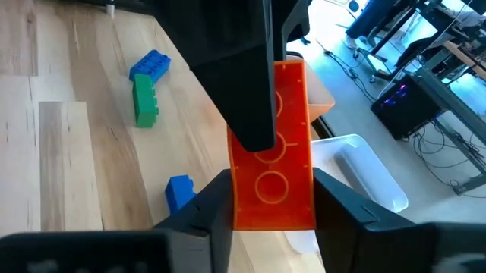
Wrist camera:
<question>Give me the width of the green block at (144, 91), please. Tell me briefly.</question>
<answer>Looks like 2.6 cm.</answer>
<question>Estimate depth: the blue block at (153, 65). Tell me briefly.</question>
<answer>Close to 35.4 cm.</answer>
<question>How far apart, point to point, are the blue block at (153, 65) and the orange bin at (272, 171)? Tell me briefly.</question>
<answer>They're about 32.0 cm apart.</answer>
